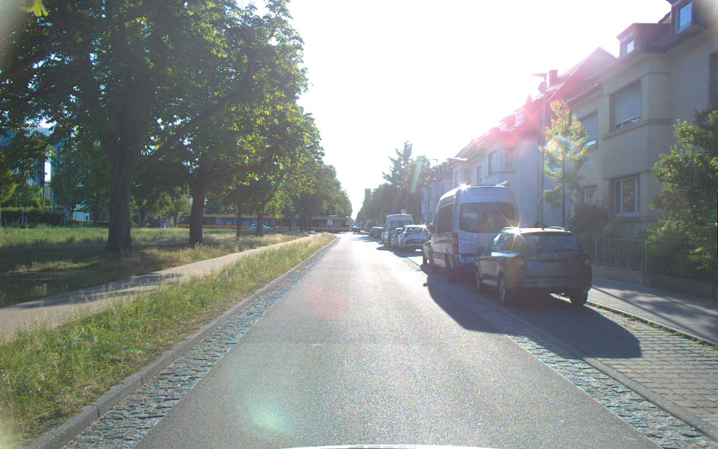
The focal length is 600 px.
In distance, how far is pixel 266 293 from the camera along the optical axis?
1391cm

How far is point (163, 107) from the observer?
19.1m

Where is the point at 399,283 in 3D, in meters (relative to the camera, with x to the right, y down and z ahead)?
(0.92, 1.61, 16.16)

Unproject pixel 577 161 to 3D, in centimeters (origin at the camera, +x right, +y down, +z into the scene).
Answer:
(988, -262, 2809)

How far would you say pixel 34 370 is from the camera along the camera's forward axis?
514 centimetres

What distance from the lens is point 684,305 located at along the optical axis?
11.0m

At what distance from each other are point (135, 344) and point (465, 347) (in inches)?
155

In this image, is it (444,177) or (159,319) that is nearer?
(159,319)

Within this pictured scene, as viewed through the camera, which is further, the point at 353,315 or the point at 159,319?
the point at 353,315

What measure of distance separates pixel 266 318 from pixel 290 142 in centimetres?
1952

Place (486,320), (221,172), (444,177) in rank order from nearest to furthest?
(486,320), (221,172), (444,177)

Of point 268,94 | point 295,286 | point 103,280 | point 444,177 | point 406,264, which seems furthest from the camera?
point 444,177

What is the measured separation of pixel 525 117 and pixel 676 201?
91.2 ft

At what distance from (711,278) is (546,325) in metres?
5.34

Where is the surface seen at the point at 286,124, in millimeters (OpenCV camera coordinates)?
(-3800, -4451, 29119)

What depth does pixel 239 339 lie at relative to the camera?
26.7 feet

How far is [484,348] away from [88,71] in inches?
675

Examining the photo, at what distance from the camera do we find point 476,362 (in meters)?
6.84

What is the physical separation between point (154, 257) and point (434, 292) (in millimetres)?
10421

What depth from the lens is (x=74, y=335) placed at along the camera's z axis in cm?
766

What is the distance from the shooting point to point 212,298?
11161mm

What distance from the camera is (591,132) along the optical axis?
87.9 feet

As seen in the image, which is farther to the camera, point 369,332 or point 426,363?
point 369,332
